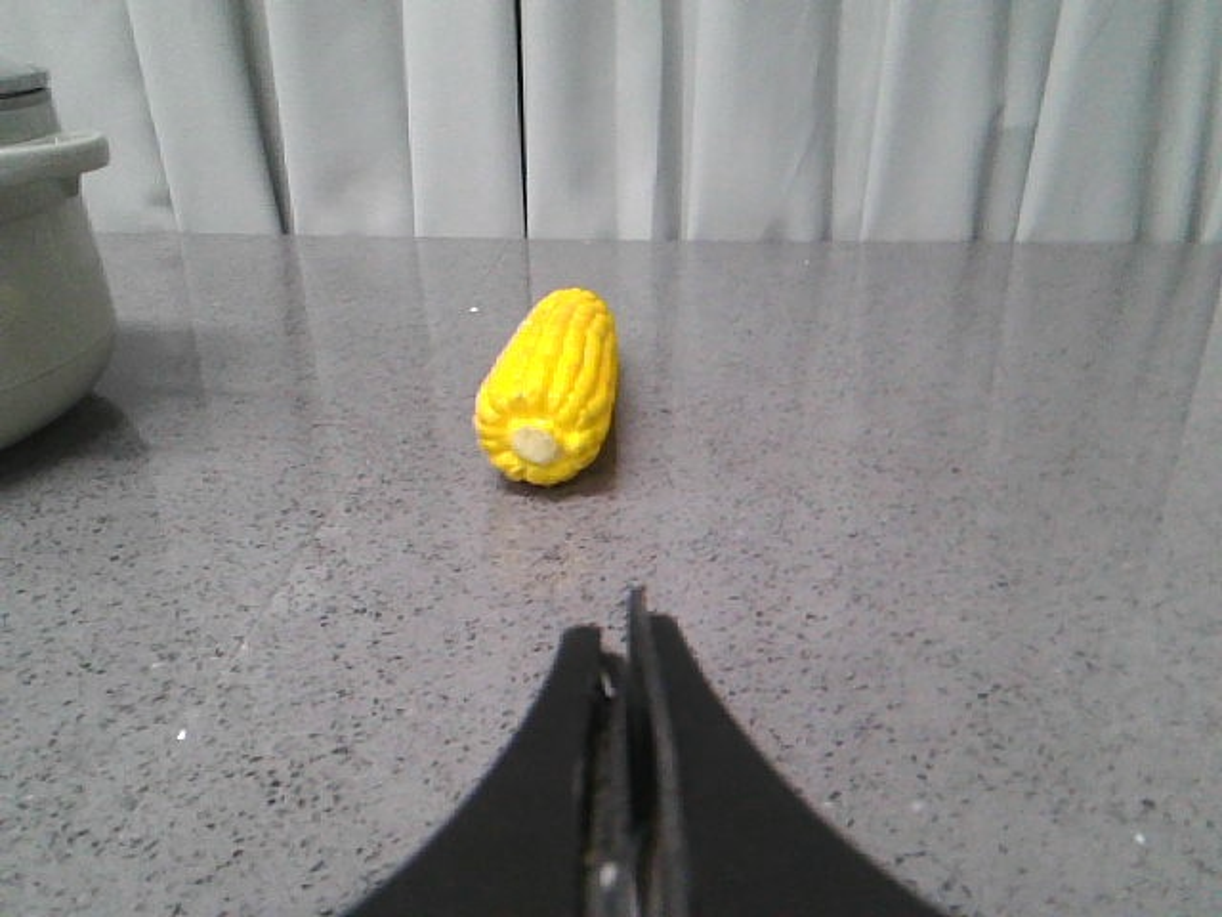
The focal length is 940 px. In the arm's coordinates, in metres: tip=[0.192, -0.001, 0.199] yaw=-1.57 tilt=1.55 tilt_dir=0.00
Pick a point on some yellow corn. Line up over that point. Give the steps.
Yellow corn: pixel (545, 402)
Where the gripper would land: below the picture
Offset right in the picture ≈ -0.028 m
Offset up in the picture ≈ 0.223 m
Picture right, in the arm's axes = (cos(yaw), sin(yaw)) = (cos(-1.57), sin(-1.57)) = (0.001, -1.000)
Picture up, in the arm's axes = (-sin(yaw), cos(yaw)) = (1.000, 0.001)
Move = offset right × picture right + offset up × picture up = -0.028 × (0.001, -1.000) + 0.223 × (1.000, 0.001) = (0.223, 0.028) m
New position = tip + move = (0.192, -0.001) + (0.223, 0.028) = (0.415, 0.027) m
Length of the move = √(0.223² + 0.028²) = 0.225 m
Lined up already (within 0.02 m)? 0.225 ≥ 0.02, so no
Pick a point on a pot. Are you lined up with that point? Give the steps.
Pot: pixel (58, 314)
Where the gripper would land: below the picture
Offset right in the picture ≈ -0.221 m
Offset up in the picture ≈ 0.267 m
Picture right, in the arm's axes = (cos(yaw), sin(yaw)) = (cos(-1.57), sin(-1.57)) = (0.001, -1.000)
Picture up, in the arm's axes = (-sin(yaw), cos(yaw)) = (1.000, 0.001)
Move = offset right × picture right + offset up × picture up = -0.221 × (0.001, -1.000) + 0.267 × (1.000, 0.001) = (0.267, 0.221) m
New position = tip + move = (0.192, -0.001) + (0.267, 0.221) = (0.459, 0.220) m
Length of the move = √(0.267² + 0.221²) = 0.347 m
Lined up (within 0.02 m)? 0.347 ≥ 0.02, so no
